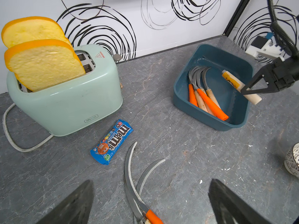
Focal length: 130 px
Sideways adjustment for the wooden-handled sickle seen at x=233, y=81? (in inches)

right by 10.1 inches

Along the gripper's pointing direction, how far is the fingertip plane from the wooden-handled sickle seen at x=233, y=81? (in inches)

12.9 inches

